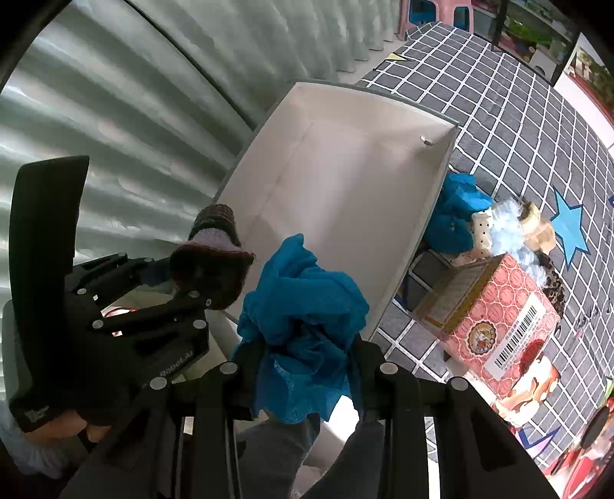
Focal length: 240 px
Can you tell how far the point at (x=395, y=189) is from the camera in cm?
27.6 cm
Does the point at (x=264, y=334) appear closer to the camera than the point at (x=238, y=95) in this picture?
yes
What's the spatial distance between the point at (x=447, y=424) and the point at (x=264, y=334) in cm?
7.8 cm
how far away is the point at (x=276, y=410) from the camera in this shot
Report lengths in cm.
9.5 cm
